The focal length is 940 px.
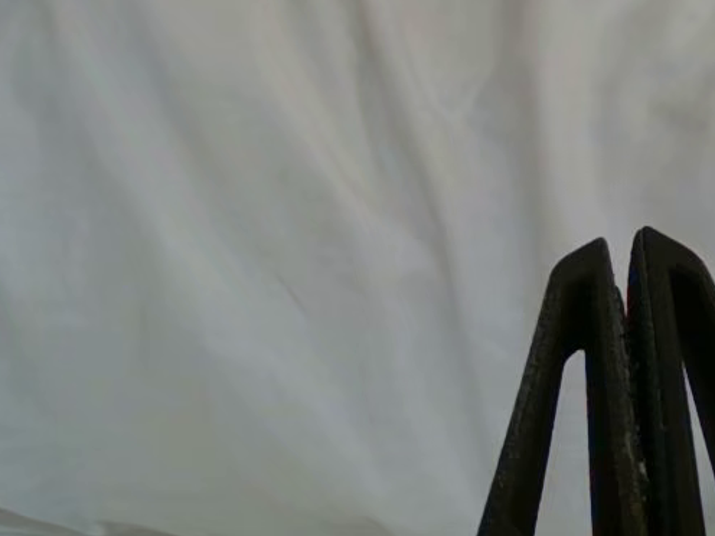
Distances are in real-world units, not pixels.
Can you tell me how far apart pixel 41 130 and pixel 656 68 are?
0.760ft

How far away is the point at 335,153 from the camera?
0.355 m

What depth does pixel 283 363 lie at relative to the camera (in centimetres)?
34.3

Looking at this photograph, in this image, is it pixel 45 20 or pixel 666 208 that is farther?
pixel 45 20

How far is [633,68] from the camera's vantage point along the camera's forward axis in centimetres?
35.1

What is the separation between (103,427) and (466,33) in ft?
0.674

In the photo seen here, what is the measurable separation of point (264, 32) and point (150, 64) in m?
0.044

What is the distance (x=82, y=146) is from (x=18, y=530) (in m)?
0.168

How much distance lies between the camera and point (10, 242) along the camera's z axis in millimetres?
377

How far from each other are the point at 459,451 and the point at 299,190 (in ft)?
0.362

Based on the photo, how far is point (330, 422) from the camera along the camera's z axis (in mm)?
338

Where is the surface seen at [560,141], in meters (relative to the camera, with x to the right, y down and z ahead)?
(0.075, -0.046, 0.340)

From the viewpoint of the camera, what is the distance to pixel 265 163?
35.7 cm

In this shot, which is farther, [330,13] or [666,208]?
[330,13]

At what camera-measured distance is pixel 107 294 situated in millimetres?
364

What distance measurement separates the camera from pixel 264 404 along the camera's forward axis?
34.4 centimetres

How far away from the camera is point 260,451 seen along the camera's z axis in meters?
0.348

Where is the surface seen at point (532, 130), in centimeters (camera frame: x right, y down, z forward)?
(6.6, -5.1, 34.8)

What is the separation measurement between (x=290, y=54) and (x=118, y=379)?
0.138 metres

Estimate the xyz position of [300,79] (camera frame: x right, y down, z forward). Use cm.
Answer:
(-2.0, -7.1, 37.2)
